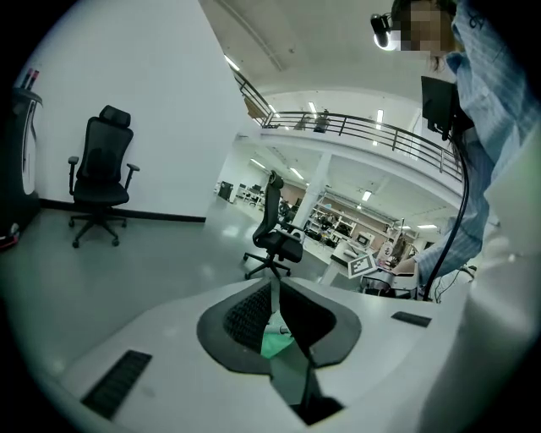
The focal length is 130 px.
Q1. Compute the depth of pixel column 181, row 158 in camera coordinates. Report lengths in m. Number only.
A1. 1.36

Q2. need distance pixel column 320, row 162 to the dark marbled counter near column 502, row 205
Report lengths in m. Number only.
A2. Can't see any dark marbled counter

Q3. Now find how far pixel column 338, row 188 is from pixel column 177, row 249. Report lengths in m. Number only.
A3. 5.06

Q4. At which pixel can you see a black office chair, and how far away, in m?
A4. column 273, row 238, 1.44 metres

